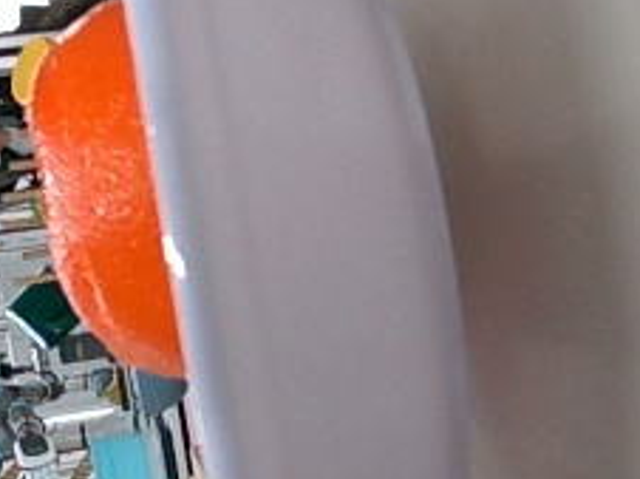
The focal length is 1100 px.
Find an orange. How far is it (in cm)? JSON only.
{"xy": [97, 202], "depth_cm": 17.0}
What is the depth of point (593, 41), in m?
0.147
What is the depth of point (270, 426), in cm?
12.2
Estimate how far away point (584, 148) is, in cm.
15.5
